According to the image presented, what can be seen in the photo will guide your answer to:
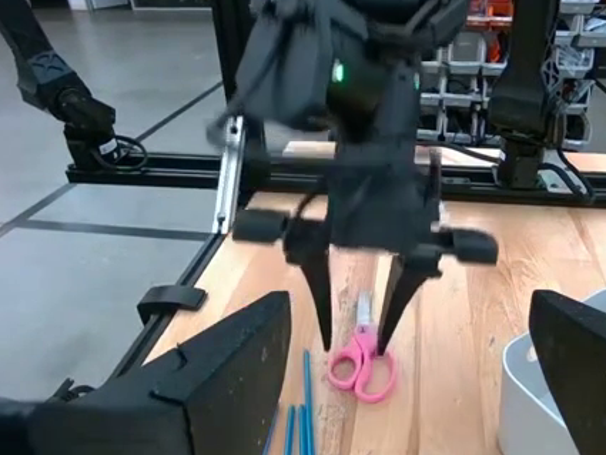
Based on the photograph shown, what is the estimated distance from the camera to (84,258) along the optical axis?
2144 mm

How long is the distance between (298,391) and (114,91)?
4.157 m

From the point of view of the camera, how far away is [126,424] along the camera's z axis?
0.049 metres

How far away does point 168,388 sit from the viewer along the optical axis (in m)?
0.064

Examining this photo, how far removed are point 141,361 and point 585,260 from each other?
451 millimetres

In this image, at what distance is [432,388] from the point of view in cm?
35.1

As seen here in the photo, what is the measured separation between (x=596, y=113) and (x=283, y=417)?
3.605m

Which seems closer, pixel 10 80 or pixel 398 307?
pixel 398 307

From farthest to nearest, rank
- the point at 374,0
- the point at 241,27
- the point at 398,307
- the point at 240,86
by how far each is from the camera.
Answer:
the point at 241,27 → the point at 398,307 → the point at 374,0 → the point at 240,86

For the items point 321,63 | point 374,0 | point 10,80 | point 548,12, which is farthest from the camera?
point 10,80

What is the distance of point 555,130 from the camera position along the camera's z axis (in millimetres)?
524

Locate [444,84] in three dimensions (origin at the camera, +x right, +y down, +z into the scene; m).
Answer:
(0.655, -0.660, 2.068)

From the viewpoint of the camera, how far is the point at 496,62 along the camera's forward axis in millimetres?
1963

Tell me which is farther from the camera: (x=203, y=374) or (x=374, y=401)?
(x=374, y=401)

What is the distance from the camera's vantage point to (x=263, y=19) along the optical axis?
0.258 meters

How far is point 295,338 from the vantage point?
41.1 centimetres

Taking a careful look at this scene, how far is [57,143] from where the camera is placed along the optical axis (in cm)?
336.6

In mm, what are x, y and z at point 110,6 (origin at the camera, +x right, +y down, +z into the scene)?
(-2631, -3064, 6784)

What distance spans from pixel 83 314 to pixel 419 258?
177.8 centimetres

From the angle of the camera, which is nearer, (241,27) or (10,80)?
(241,27)

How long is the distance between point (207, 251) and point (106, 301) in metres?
1.496

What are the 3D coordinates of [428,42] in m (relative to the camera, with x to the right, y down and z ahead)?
(0.078, -0.115, 0.278)

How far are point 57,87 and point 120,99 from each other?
11.569 feet
